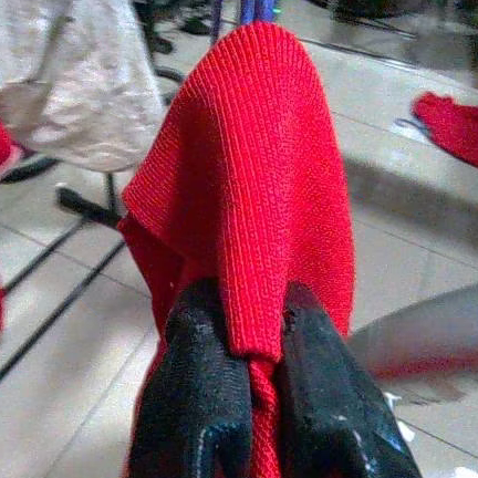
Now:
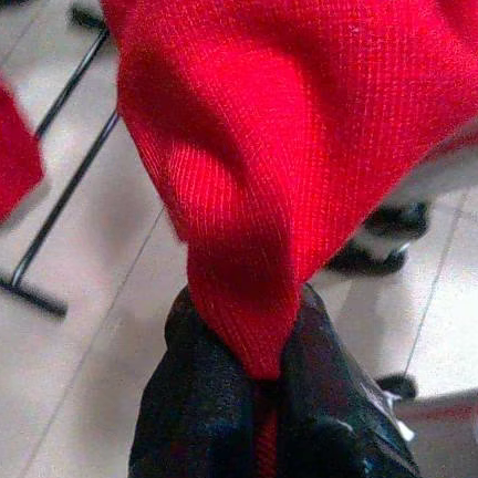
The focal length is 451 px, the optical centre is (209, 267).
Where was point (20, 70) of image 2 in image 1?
[2, 229]
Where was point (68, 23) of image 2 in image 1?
[55, 200]
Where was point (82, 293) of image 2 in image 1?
[9, 466]
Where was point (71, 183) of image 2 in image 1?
[25, 343]
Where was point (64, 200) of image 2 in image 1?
[14, 360]
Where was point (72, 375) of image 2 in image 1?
out of view
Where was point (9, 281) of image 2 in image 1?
out of view
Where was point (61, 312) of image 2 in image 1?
out of view
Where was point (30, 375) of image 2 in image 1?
out of view
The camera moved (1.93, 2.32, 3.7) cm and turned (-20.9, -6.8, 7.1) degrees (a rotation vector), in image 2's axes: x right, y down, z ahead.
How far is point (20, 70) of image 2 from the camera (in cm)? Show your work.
Same point in image 1: (2, 229)
Lens distortion: small
Corrected for the turn = (2, 229) rotated by (20.9, 6.8, -7.1) degrees = (35, 82)
Parallax in x = 35 - 20 = 15 px
Pixels from centre = 35 - 209 = -174 px
Depth = (focal length * move right - pixels from centre * move ahead) / parallax = (451 * 1.93 - (-174) * 3.7) / 15 = (870.43 - (-643.8)) / 15 = 1514.23 / 15 = 100.9 cm
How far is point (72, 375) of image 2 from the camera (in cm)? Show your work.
Same point in image 1: out of view, so can't triangulate
Depth ~ 81.3 cm
